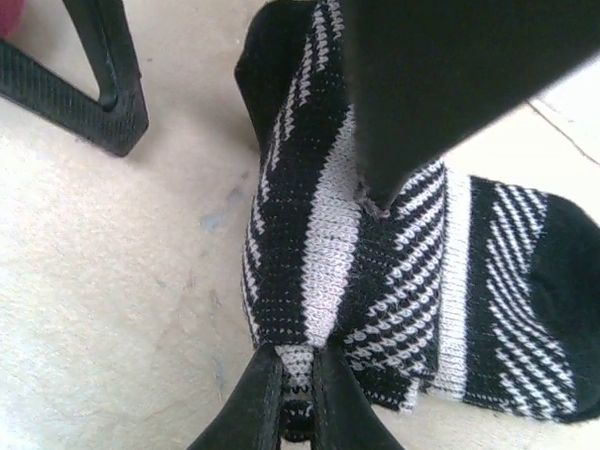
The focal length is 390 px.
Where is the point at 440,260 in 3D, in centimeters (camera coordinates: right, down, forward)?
(3.5, 0.9, 9.9)

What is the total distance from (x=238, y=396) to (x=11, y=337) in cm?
6.8

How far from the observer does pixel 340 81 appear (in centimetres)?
8.9

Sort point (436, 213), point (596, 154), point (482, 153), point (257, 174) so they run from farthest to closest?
point (596, 154) > point (482, 153) > point (257, 174) > point (436, 213)

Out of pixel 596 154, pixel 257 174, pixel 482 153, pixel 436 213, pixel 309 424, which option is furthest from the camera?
pixel 596 154

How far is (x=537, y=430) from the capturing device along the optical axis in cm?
12.7

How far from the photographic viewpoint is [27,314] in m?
0.097

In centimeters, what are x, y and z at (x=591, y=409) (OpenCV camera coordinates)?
(8.8, 5.6, 11.9)

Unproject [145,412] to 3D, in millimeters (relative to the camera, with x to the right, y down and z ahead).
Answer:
(-39, 47, 97)

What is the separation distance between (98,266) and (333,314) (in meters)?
0.067

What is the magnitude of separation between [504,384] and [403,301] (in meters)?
0.056

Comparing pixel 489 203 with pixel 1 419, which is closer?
pixel 1 419

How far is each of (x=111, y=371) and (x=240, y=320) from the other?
3.5cm

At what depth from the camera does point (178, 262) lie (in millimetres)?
112

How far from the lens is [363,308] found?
84 millimetres

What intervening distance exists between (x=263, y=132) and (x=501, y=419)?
0.117 metres

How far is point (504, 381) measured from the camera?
0.117 m

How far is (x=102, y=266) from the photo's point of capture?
0.106m

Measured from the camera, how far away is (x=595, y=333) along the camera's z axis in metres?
0.124

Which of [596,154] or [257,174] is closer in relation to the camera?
[257,174]

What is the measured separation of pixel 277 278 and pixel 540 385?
92 mm

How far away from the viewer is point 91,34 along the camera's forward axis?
0.273 feet

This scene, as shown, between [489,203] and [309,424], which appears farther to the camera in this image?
[489,203]
